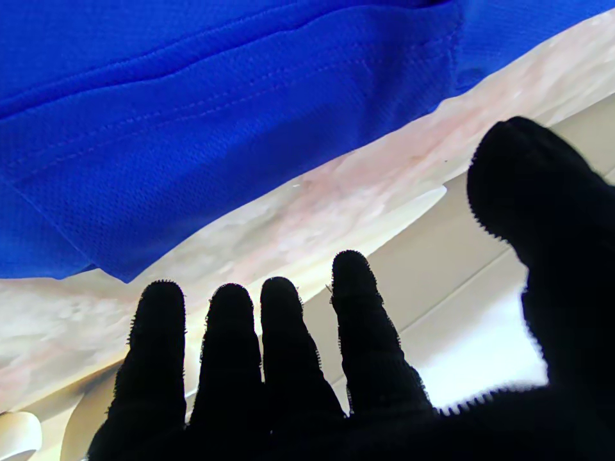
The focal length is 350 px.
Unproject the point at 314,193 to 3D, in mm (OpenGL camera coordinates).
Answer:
(4, 23, -218)

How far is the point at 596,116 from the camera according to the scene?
1.086 feet

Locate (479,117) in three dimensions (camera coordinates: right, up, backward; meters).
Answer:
(0.114, 0.075, -0.237)

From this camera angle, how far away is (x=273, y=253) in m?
0.27

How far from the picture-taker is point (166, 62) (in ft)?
0.34

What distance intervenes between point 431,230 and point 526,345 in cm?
10.4

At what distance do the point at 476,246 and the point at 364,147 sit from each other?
14.7 cm

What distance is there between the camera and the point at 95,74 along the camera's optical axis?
0.10 metres

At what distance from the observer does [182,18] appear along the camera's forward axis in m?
0.10

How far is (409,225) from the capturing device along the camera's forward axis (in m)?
0.30

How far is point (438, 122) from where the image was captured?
0.707ft

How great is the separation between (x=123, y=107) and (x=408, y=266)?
234 millimetres

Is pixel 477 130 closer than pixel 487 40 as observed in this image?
No

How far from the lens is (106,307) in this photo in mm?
214

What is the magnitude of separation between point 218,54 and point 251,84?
0.059ft

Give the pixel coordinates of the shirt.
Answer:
(134, 129)

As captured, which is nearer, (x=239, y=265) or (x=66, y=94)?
(x=66, y=94)
